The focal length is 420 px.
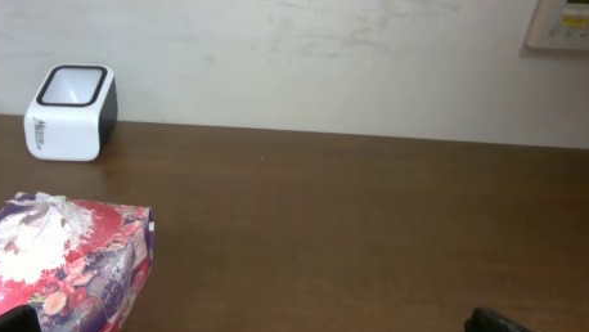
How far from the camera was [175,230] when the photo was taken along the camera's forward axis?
39.3 centimetres

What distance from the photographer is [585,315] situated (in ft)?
1.165

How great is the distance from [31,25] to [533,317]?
66.5 cm

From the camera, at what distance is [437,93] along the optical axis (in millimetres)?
611

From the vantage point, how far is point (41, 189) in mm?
430

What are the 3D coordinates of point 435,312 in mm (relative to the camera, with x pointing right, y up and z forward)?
(109, -115, 338)

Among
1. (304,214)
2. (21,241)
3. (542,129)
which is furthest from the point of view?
(542,129)

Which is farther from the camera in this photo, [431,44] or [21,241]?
[431,44]

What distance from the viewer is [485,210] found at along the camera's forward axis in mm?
483

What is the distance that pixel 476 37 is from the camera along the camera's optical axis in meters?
0.575

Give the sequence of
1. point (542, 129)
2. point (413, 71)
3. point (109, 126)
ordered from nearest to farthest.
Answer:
point (109, 126) < point (413, 71) < point (542, 129)

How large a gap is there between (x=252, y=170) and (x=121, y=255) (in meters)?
0.254

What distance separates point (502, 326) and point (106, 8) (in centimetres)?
59.2

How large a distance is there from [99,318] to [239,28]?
1.390 ft

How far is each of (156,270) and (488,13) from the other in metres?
0.507

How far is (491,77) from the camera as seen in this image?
602 millimetres

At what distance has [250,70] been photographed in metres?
0.586

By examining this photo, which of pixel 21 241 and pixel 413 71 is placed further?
pixel 413 71

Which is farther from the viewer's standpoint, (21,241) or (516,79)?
(516,79)

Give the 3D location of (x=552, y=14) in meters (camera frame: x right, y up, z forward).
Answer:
(0.313, 0.185, 0.552)

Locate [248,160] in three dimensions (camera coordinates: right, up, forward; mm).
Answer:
(-60, 7, 536)

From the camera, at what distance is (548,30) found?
0.562 metres

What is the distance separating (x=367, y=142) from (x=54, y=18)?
1.538 feet
